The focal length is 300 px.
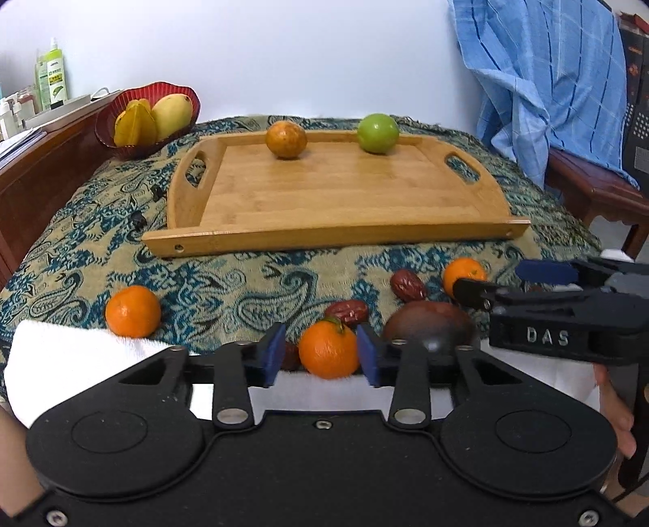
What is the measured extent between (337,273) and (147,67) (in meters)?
0.742

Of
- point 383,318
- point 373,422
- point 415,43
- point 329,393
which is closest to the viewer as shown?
point 373,422

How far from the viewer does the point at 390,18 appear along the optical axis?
577 mm

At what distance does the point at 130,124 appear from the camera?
39.2 centimetres

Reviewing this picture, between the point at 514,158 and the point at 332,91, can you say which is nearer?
the point at 514,158

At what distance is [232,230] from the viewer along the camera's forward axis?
0.758 ft

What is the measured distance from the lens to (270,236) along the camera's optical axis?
0.239 meters

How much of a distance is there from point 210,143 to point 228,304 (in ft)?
0.877

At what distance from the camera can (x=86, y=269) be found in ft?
0.754

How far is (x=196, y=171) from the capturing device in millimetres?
365

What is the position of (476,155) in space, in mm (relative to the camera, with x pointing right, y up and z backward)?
(304, 200, -523)

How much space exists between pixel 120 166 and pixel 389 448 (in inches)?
22.51

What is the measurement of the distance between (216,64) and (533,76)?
0.771 metres

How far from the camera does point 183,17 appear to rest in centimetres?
50.1

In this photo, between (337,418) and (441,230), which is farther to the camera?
(441,230)

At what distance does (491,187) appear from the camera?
31.3 centimetres

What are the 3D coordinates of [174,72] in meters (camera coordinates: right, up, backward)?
(-0.372, 0.458, -0.589)
